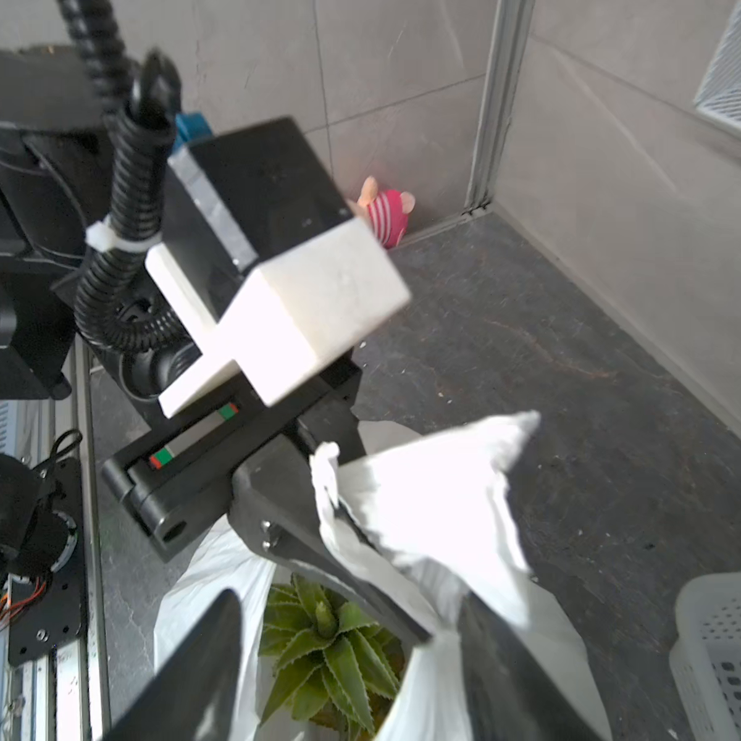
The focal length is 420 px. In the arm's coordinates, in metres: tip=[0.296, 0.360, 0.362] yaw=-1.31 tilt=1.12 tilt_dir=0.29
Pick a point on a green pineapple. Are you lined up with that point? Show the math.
Green pineapple: pixel (339, 657)
Spot straight below the gripper: (371, 672)
Offset right in the image ≈ -0.018 m
Offset up in the image ≈ 0.006 m
Image right, in the arm's axes = (cos(yaw), sin(yaw)) = (cos(-1.31), sin(-1.31)) = (0.258, -0.966)
Image up, in the arm's axes = (-sin(yaw), cos(yaw)) = (0.966, 0.258)
Move = offset right × image right + offset up × image up = -0.018 × (0.258, -0.966) + 0.006 × (0.966, 0.258) = (0.001, 0.019) m
Target = tip + move = (0.296, 0.360) + (0.001, 0.019) = (0.297, 0.379) m
Distance to move = √(0.001² + 0.019²) = 0.019 m
Lined up (within 0.02 m)? 0.019 < 0.02, so yes
